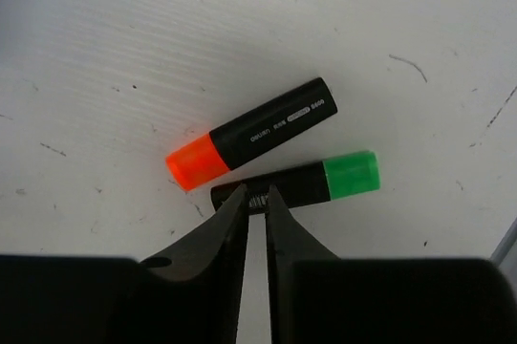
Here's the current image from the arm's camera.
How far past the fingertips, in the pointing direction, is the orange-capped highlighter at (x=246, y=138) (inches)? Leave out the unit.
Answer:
2.4
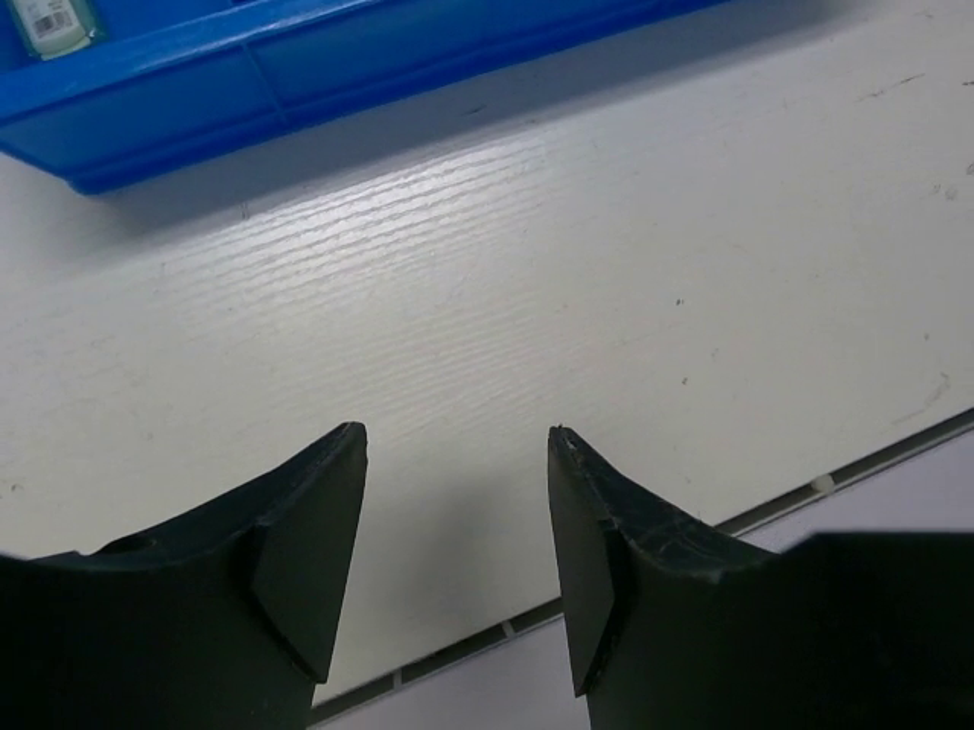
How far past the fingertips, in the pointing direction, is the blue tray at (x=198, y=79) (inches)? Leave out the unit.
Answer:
3.9
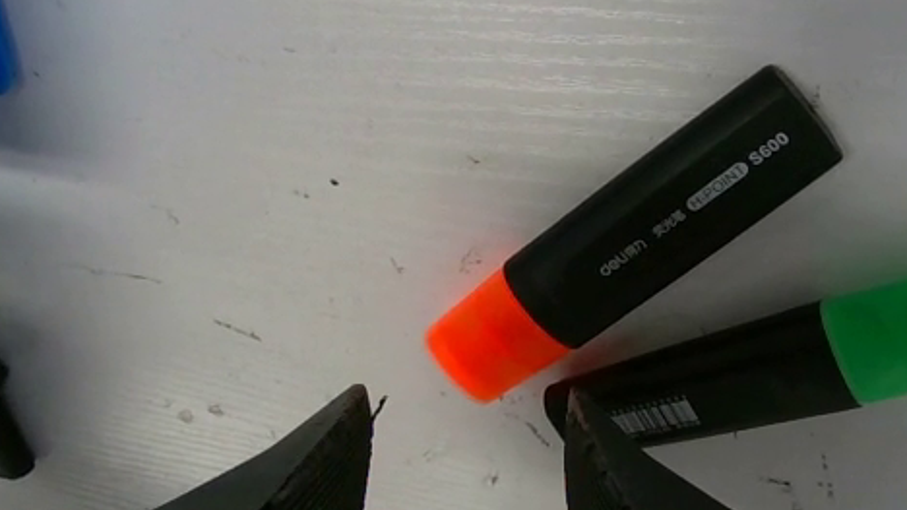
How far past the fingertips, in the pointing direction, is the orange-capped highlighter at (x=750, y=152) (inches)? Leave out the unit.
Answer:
1.4
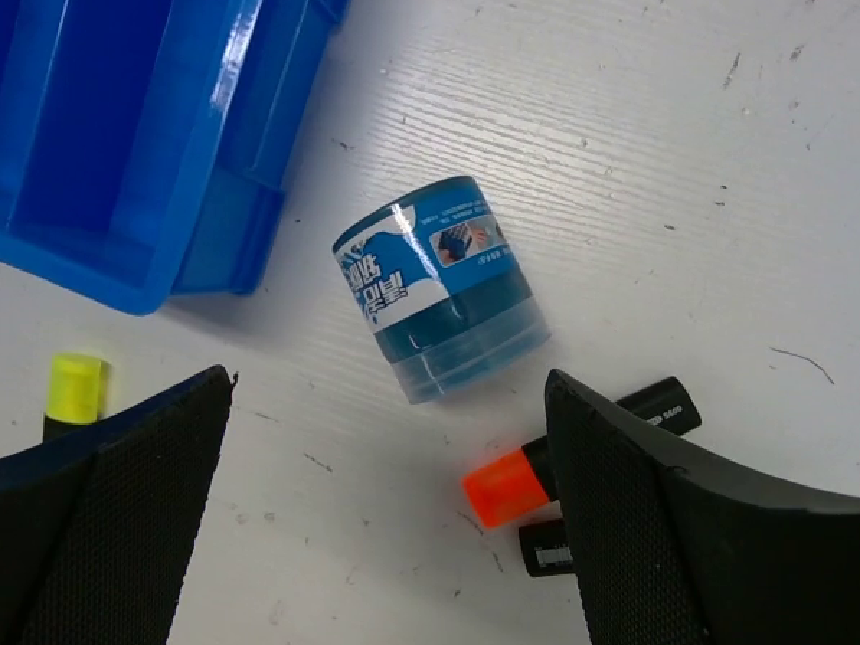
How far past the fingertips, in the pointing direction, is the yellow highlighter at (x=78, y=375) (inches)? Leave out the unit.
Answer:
3.0
